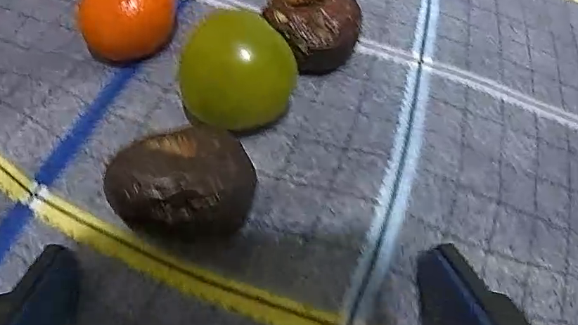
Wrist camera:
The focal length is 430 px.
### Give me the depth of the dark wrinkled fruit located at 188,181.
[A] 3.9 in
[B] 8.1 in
[A]

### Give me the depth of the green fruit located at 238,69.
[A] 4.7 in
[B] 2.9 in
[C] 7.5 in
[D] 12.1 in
[A]

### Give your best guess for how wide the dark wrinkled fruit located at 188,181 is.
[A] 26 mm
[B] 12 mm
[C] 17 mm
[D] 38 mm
[D]

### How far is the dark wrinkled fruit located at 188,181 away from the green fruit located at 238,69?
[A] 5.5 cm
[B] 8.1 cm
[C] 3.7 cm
[C]

